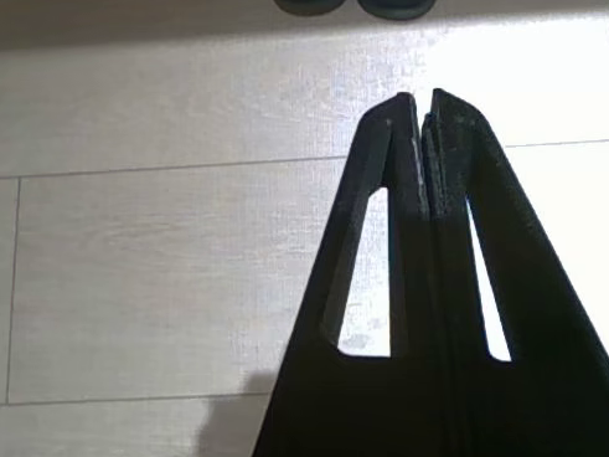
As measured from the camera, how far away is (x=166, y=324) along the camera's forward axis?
70.2cm

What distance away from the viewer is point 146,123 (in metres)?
0.73

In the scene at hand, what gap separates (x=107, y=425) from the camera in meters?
0.69

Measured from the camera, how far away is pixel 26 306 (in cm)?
72.0

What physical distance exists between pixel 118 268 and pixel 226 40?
226mm

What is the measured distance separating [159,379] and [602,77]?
461 millimetres

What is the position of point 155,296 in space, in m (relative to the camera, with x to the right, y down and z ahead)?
(-0.126, 0.056, 0.707)

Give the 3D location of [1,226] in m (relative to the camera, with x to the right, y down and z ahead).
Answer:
(-0.268, -0.003, 0.735)

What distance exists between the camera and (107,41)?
2.460 feet

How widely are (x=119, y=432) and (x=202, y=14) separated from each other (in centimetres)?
37.5

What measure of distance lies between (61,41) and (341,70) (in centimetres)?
26.7

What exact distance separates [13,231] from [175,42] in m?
0.22

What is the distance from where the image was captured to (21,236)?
0.73 meters

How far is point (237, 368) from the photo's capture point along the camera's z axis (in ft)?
2.26

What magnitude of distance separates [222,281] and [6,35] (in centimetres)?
31.7

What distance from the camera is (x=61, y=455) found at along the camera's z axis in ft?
2.28

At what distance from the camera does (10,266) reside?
0.73m

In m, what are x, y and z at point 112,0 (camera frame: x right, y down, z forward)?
(-0.181, -0.216, 0.755)
